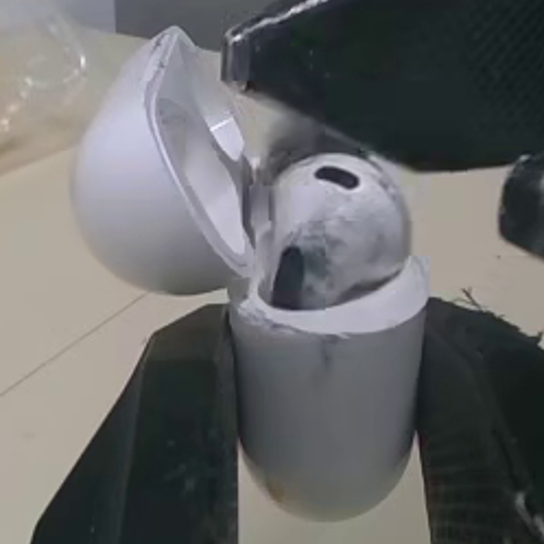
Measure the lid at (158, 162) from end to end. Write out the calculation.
Real span ≈ 2.5 cm
Edges: (153, 41), (165, 292)
Apparent span = √((165 - 153)² + (292 - 41)²) = 251 px
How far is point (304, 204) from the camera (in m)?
0.080
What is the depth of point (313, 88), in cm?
9.4
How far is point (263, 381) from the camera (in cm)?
8.1
